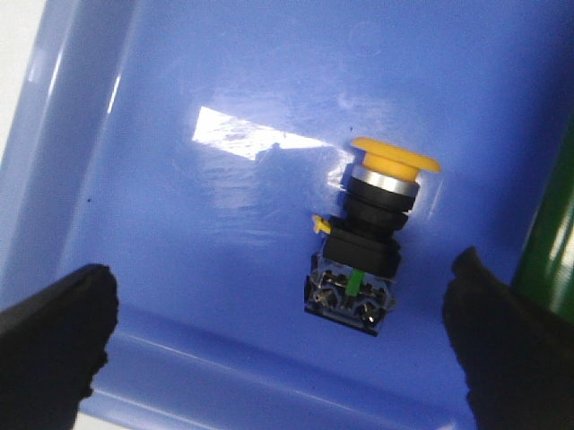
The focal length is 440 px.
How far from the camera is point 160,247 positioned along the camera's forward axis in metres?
0.217

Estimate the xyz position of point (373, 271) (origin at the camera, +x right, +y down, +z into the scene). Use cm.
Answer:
(3.5, 3.2, 18.2)

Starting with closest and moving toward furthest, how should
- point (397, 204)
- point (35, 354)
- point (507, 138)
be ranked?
point (35, 354)
point (397, 204)
point (507, 138)

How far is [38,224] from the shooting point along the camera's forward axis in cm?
19.9

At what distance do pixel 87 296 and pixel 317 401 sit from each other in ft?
0.534

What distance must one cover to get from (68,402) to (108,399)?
125 mm

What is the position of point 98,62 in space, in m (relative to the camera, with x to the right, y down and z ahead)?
(-0.086, -0.061, 0.202)

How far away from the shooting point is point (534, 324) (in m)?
0.074

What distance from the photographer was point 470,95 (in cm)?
20.5

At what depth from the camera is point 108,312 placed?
0.096 m

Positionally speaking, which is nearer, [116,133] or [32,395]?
[32,395]

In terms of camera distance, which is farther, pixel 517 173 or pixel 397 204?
pixel 517 173

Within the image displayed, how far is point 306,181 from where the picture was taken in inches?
8.35

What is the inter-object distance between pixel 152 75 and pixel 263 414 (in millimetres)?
168

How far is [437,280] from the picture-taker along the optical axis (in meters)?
0.211

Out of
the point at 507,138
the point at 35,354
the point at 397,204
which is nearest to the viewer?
the point at 35,354

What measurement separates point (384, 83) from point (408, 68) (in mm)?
13

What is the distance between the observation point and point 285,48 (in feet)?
0.687

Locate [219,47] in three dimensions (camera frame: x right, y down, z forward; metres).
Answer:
(-0.033, -0.071, 0.211)

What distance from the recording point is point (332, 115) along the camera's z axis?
0.688 feet

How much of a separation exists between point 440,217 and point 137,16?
0.173 meters

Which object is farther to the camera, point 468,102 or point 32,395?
point 468,102

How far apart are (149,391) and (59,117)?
0.127 m
